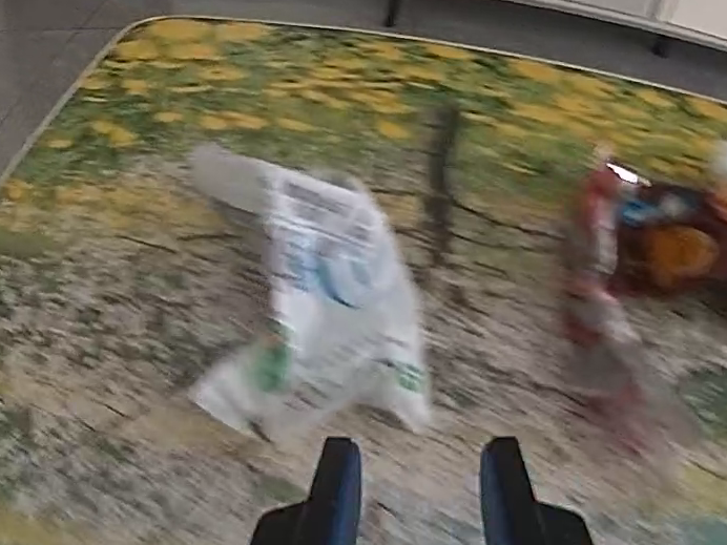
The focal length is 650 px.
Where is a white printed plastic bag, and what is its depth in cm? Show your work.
Pixel: (345, 339)
Endpoints: (309, 175), (311, 426)
Apparent size = √((311 − 309)² + (426 − 175)²) = 251 px
True size ≈ 7.9 cm
Distance from the camera = focal length × true size ÷ apparent size = 650 × 7.9 ÷ 251 = 20.5 cm
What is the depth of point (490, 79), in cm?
38.1
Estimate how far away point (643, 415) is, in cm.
22.6
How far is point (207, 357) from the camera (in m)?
0.215
